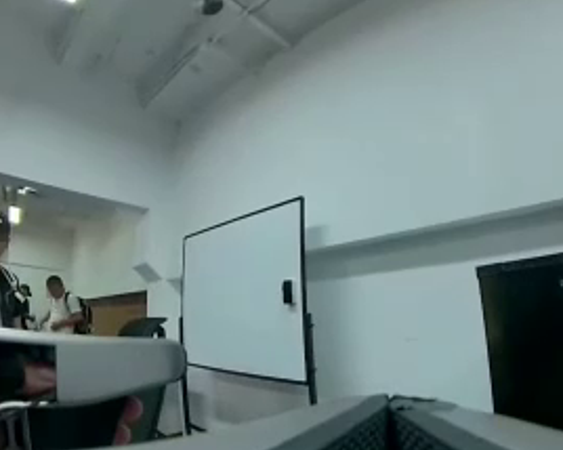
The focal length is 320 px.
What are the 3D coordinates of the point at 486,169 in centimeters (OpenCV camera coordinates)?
(77.3, -22.9, 104.3)

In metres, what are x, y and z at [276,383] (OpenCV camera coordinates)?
(-0.071, 0.962, 1.867)

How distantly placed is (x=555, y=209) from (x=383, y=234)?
73.9 cm

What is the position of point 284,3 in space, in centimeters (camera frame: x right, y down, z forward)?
(-5.9, -144.9, 192.1)

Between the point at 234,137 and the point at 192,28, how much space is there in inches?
37.85

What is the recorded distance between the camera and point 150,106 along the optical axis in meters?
3.20

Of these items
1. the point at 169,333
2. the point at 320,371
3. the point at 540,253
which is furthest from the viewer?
the point at 169,333

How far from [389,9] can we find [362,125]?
0.78 m

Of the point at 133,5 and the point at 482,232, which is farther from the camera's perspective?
the point at 133,5

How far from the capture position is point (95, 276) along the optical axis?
4.52 metres

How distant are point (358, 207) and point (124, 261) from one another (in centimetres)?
309.0

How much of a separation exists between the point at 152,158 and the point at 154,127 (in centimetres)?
34.1

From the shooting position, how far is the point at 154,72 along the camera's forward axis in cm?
294.8

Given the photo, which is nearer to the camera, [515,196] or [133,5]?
[515,196]

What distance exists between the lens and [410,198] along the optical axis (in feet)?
4.20

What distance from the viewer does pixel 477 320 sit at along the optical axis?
3.524 feet

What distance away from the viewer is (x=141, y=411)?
1.03 metres

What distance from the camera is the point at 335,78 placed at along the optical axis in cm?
180.3

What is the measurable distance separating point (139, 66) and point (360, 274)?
9.123 ft

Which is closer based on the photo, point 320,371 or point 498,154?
point 498,154

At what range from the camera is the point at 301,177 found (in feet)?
5.99

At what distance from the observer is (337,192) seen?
5.265 ft

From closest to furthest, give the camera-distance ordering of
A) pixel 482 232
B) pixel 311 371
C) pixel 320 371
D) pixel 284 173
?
1. pixel 482 232
2. pixel 311 371
3. pixel 320 371
4. pixel 284 173
